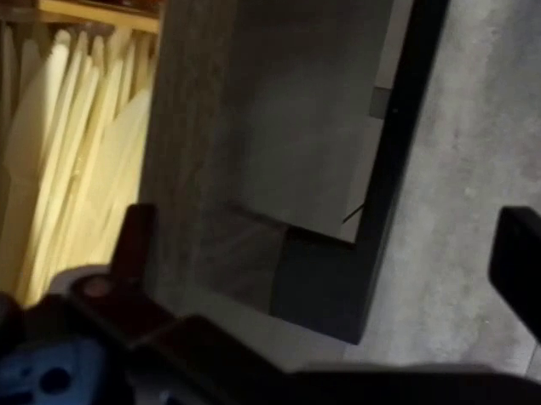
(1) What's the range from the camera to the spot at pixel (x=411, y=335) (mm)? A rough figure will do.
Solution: about 1006 mm
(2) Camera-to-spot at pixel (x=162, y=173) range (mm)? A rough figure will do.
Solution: about 157 mm
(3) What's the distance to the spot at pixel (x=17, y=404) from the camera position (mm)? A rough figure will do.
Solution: about 110 mm
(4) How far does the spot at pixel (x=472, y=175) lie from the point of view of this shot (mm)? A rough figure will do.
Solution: about 923 mm
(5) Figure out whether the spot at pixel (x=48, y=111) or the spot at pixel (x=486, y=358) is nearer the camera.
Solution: the spot at pixel (x=48, y=111)
